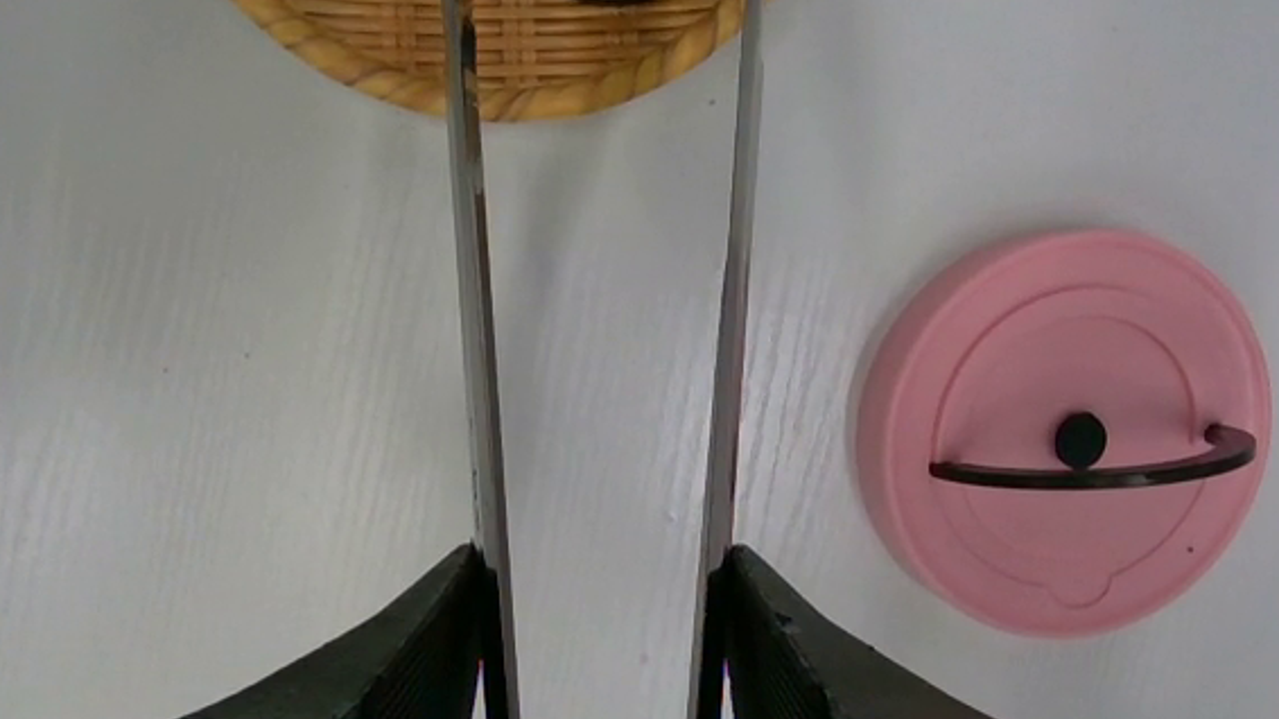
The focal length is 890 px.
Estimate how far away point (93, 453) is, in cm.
24.8
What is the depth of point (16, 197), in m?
0.235
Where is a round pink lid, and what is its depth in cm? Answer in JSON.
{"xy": [1065, 421], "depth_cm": 25.7}
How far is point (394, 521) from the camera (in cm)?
26.0
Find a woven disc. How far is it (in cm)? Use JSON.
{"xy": [559, 57], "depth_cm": 22.6}
